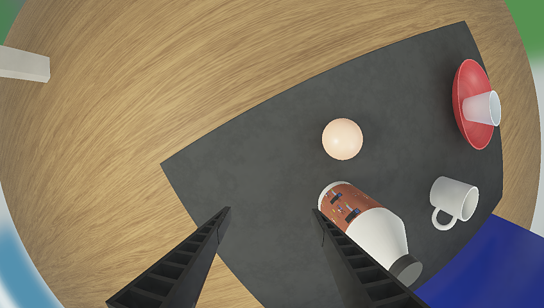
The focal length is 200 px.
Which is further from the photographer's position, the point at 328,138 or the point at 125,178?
the point at 125,178

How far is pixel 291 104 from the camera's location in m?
0.275

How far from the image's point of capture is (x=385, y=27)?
0.834m

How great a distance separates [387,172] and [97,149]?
1.409m

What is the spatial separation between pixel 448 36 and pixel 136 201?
1469 millimetres

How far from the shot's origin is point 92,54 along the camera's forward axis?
31.32 inches

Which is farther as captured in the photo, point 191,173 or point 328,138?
point 191,173

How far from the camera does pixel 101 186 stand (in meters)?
0.907

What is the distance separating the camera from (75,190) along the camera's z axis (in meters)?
0.906

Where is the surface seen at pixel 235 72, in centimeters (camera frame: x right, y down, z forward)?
(-17.4, -38.2, 85.7)

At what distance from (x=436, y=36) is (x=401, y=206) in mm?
370

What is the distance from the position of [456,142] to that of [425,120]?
0.120 meters

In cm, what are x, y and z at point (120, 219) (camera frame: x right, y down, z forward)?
(-95.9, 41.3, 93.6)

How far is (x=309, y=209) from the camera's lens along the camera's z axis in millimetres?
295

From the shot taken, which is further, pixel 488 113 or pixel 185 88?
pixel 185 88

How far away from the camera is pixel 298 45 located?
846 mm

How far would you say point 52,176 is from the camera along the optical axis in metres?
0.885
